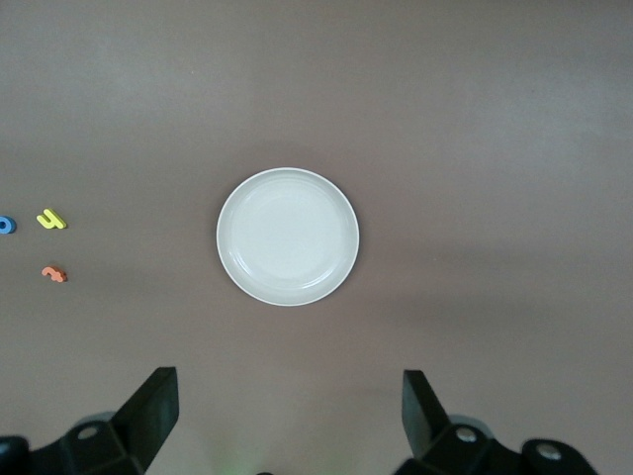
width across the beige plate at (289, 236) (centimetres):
20.0
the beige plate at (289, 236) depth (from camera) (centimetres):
55.5
